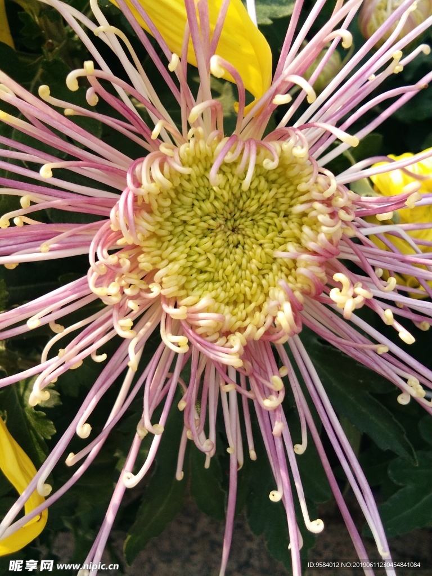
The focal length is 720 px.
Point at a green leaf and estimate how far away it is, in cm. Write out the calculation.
Pixel: (159, 492)
Edges: (130, 563), (175, 401)
Size in pixels = sqrt((175 - 130)^2 + (563 - 401)^2) = 168 px
True size: about 4.9 cm
Depth = focal length * true size / size in pixels = 720 * 4.9 / 168 = 21.0 cm
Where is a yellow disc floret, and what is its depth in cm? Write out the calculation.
Pixel: (237, 231)
Edges: (137, 201), (332, 255)
Size in pixels = sqrt((332 - 137)^2 + (255 - 201)^2) = 202 px
True size: about 4.8 cm
Depth = focal length * true size / size in pixels = 720 * 4.8 / 202 = 17.1 cm
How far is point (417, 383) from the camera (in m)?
0.169
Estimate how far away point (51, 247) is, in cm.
16.4
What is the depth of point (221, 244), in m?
0.174
